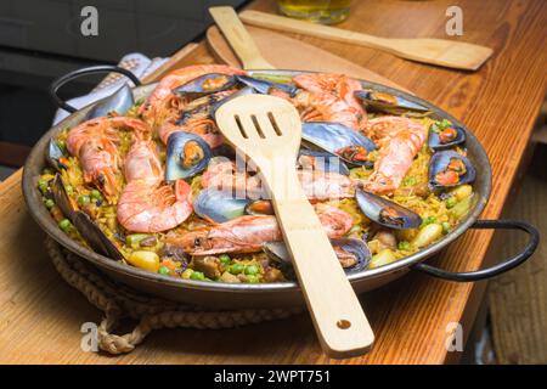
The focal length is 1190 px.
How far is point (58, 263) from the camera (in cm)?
102.0
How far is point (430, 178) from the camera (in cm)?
105.3
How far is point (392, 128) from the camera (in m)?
1.13
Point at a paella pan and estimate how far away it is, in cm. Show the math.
Position in the image: (220, 204)
Endpoints: (23, 182), (534, 230)
Size in the image = √((534 − 23)² + (230 − 182)²) = 513 px
Actual size ≈ 44.7 cm
Depth = focal length × actual size ÷ size in the image = 1190 × 44.7 ÷ 513 = 103.7 cm
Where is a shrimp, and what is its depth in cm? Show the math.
Position in the image: (253, 234)
Endpoints: (168, 243), (350, 216)
Size in the image = √((350 − 168)² + (243 − 216)²) = 184 px
Actual size ≈ 14.9 cm
Depth = focal length × actual size ÷ size in the image = 1190 × 14.9 ÷ 184 = 96.4 cm
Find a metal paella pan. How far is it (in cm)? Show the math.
Position in the image: (286, 288)
Endpoints: (27, 201), (537, 234)
Size in the image = √((537 − 27)² + (234 − 201)²) = 511 px
Actual size ≈ 40.1 cm
Depth = focal length × actual size ÷ size in the image = 1190 × 40.1 ÷ 511 = 93.4 cm
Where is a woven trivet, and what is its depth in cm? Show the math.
Position in the image: (145, 306)
Endpoints: (55, 268), (300, 311)
Size in the image = √((300 − 55)² + (311 − 268)²) = 249 px
Actual size ≈ 20.4 cm
Depth = focal length × actual size ÷ size in the image = 1190 × 20.4 ÷ 249 = 97.5 cm
